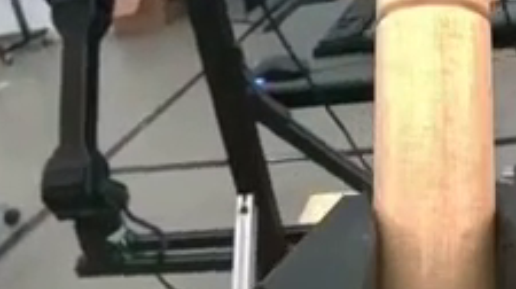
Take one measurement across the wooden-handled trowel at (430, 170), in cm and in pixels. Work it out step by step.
Physical size ≈ 1.6 cm
Opposite edges: (374, 170), (494, 170)
Size in pixels = 494 − 374 = 120 px
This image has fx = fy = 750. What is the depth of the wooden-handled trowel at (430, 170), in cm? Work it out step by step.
Depth = focal length × physical size / size in pixels = 750 × 1.6 / 120 = 10.0 cm
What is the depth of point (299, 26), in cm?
170.5
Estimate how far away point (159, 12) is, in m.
5.835
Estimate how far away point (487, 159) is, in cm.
9.9
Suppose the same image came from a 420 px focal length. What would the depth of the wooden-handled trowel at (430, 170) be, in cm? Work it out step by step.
Depth = focal length × physical size / size in pixels = 420 × 1.6 / 120 = 5.6 cm
